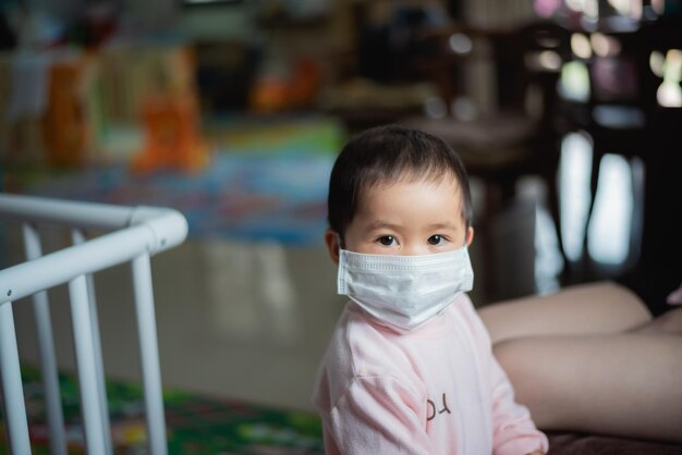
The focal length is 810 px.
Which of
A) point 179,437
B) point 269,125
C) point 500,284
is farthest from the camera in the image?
point 269,125

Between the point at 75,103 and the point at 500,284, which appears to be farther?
the point at 75,103

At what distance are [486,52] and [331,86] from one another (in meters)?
3.17

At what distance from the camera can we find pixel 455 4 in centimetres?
544

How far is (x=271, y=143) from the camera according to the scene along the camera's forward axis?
20.4 ft

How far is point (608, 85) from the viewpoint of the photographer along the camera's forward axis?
2867 millimetres

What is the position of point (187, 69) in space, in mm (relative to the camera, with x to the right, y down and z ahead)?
(-1120, -1160, 5902)

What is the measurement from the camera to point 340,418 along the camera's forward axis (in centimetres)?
93

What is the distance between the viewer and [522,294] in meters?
2.84

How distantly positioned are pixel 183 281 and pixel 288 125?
149 inches

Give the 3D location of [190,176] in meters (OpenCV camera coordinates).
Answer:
(-0.96, -0.32, 5.15)

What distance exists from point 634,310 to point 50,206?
0.93 metres

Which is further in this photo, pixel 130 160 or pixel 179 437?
pixel 130 160

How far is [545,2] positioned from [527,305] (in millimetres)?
3810

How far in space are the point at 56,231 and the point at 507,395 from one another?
3.29 m

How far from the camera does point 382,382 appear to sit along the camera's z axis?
0.91 meters

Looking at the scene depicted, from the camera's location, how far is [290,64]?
764 centimetres

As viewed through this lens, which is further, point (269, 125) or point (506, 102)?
point (269, 125)

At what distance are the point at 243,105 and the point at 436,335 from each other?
22.8ft

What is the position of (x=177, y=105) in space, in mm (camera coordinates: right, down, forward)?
(-1109, -829, 5457)

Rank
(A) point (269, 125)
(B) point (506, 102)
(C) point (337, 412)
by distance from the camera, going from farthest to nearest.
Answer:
(A) point (269, 125) → (B) point (506, 102) → (C) point (337, 412)

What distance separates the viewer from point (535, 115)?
3256 millimetres

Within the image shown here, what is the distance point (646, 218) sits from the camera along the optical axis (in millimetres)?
2008
